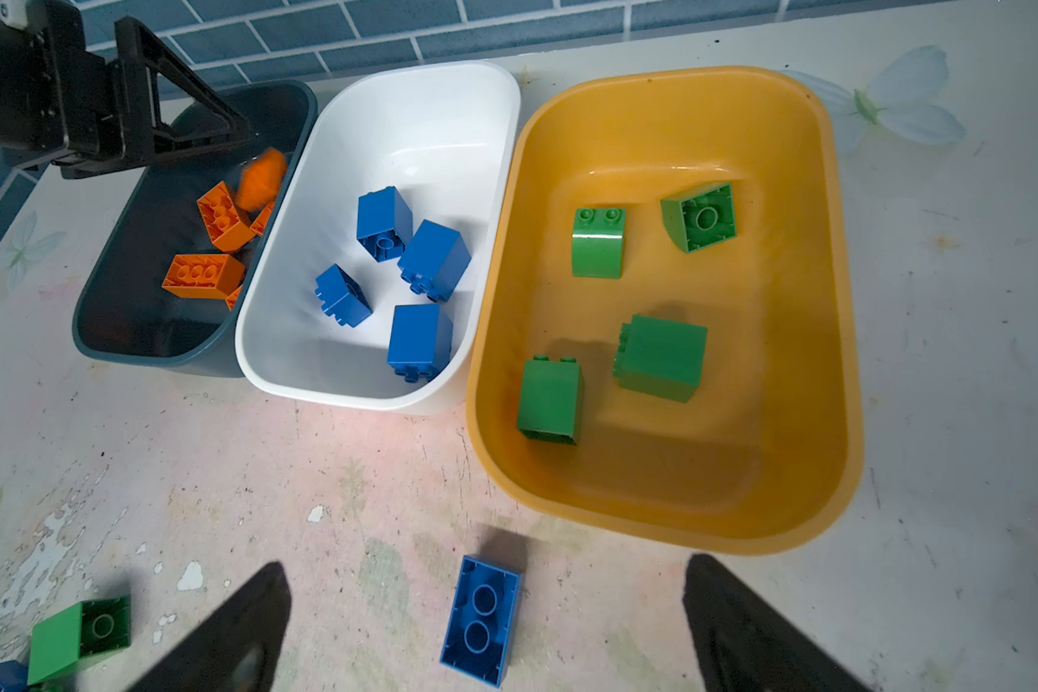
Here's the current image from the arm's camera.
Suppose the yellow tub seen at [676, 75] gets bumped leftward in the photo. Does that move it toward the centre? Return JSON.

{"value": "yes"}

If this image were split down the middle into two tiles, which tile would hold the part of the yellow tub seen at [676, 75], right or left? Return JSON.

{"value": "right"}

